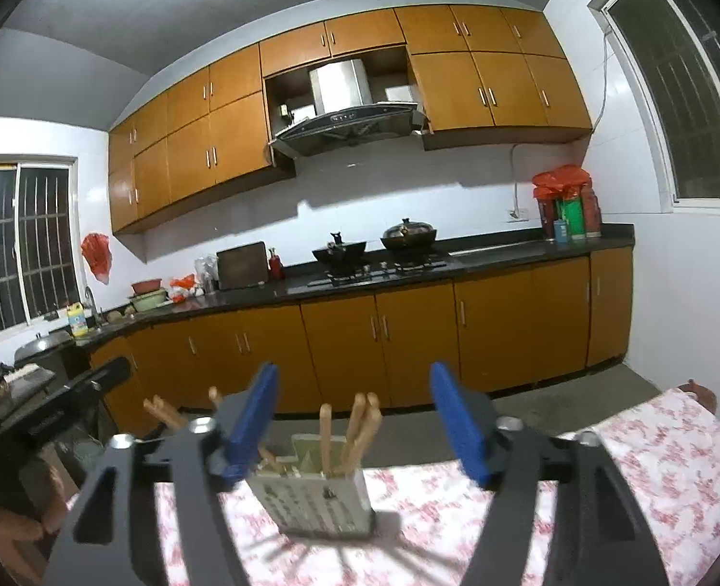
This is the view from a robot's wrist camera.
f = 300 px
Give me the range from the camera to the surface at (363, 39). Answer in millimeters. around 1316 mm
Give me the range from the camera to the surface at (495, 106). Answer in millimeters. around 1319 mm
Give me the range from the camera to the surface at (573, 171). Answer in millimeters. around 1489 mm
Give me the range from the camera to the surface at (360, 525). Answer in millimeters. around 273 mm
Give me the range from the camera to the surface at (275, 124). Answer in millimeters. around 1601 mm
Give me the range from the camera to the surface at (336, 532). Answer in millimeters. around 280 mm
